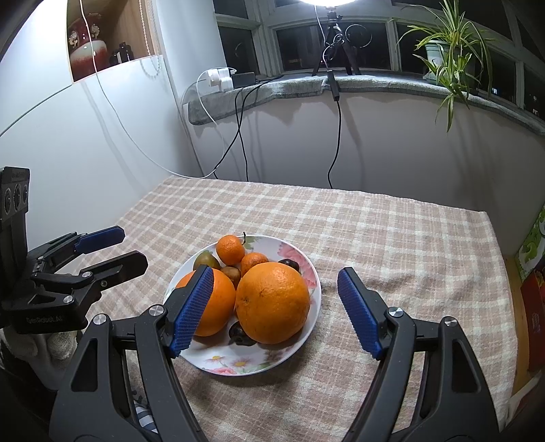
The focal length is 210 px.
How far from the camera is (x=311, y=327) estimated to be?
0.163 metres

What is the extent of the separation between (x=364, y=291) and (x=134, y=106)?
0.647m

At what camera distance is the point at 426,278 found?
19.8 centimetres

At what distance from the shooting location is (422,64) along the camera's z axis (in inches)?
25.93

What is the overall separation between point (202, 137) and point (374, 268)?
61.9 centimetres

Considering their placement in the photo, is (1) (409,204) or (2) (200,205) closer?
(1) (409,204)

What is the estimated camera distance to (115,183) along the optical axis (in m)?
0.433

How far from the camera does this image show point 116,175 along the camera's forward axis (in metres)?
0.433

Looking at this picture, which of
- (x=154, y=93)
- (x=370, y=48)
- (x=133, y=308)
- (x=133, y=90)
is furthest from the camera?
(x=370, y=48)

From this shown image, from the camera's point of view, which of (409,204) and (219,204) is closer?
(409,204)

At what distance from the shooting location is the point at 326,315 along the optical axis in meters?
0.202

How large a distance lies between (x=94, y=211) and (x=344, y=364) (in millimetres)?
588

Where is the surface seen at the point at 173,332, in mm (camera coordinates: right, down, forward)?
(-37, 44, 63)

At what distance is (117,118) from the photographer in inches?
15.59

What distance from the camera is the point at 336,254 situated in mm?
266

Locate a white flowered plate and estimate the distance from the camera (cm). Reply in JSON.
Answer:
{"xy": [307, 328], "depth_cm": 16.5}

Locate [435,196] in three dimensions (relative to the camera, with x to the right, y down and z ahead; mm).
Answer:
(413, -46, 418)

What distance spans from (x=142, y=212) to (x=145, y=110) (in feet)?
0.984
